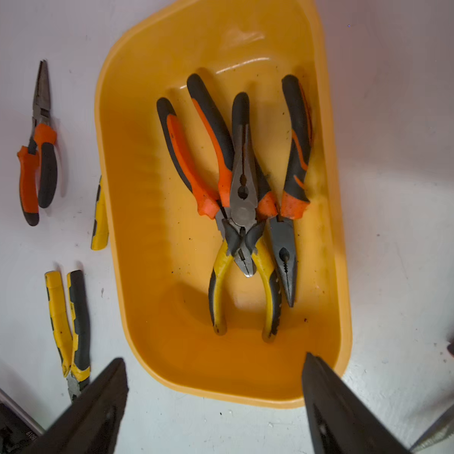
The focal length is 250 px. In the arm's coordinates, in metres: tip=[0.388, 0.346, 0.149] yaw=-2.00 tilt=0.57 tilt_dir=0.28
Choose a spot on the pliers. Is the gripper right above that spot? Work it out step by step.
Pliers: pixel (35, 155)
Going straight down, the gripper lands at: (280, 289)
Offset right in the image ~ -0.316 m
Offset up in the image ~ 0.124 m
Image right, in the arm's axes = (cos(yaw), sin(yaw)) = (cos(-2.00), sin(-2.00)) = (-0.416, -0.909)
Image up, in the arm's axes = (-sin(yaw), cos(yaw)) = (0.909, -0.416)
Move = offset right * image right + offset up * image up = -0.316 * (-0.416, -0.909) + 0.124 * (0.909, -0.416) = (0.244, 0.236) m
Target = tip + move = (0.388, 0.346) + (0.244, 0.236) = (0.632, 0.582) m
Distance to move = sqrt(0.244**2 + 0.236**2) = 0.339 m
Lined up (within 0.02 m)? 0.339 >= 0.02, so no
